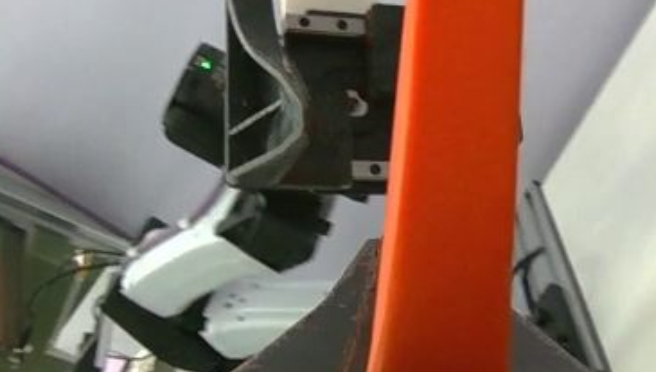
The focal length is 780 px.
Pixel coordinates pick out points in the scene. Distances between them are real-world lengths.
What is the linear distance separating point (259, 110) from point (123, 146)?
0.637 m

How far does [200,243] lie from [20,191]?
497 mm

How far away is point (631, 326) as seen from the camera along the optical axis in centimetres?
56.1

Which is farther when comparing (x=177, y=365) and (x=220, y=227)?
(x=177, y=365)

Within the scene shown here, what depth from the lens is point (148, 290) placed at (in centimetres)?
66.3

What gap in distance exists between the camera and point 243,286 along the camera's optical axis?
686 millimetres

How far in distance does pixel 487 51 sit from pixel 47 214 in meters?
0.987

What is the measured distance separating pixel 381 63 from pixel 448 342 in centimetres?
34.0

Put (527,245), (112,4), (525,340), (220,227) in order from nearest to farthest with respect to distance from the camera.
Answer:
(525,340), (220,227), (527,245), (112,4)

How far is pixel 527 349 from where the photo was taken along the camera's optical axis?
8.9 cm

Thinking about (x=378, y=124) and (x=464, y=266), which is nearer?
(x=464, y=266)

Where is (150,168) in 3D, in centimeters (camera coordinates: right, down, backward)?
(-21.4, -2.3, -98.4)

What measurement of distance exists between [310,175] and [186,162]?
2.025ft

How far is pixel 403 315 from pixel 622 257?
0.597 meters

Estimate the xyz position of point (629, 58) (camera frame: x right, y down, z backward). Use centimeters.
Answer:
(31.8, -13.5, -78.3)

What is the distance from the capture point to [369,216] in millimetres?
958

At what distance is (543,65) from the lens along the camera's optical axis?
0.854 metres

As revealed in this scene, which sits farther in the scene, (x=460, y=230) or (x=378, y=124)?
(x=378, y=124)

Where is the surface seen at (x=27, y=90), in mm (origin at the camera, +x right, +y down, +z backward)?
(-348, -113, -956)

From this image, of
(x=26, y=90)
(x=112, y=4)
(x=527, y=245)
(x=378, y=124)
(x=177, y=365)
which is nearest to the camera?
(x=378, y=124)

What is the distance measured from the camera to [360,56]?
0.412 meters

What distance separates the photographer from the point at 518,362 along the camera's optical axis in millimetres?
85

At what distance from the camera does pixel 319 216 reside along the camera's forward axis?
50.4 centimetres
